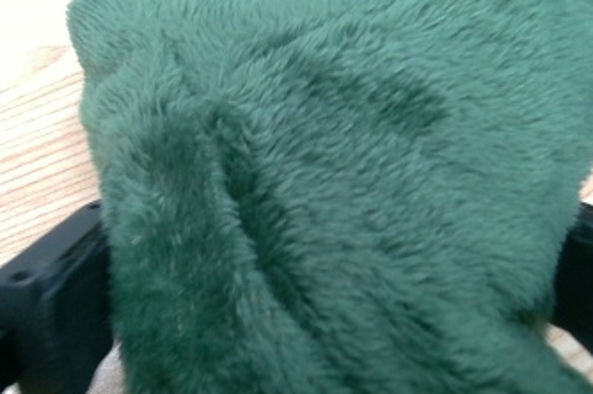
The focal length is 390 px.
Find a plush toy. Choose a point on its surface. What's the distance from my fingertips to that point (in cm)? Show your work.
Where the fingertips would meet: at (326, 222), depth ≈ 11.2 cm
Plush toy: at (359, 192), depth ≈ 5.2 cm
Forward = object depth − fingertip depth = 5.2 − 11.2 = -6.0 cm
Right of the fingertips ≈ -0.1 cm
Down from the fingertips ≈ -0.8 cm
Distance = √(forward² + right² + down²) = √((-6.0)² + (-0.1)² + (-0.8)²) = 6.1 cm
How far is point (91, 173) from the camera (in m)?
0.114
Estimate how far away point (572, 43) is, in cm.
6.1
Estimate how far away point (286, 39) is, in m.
0.061
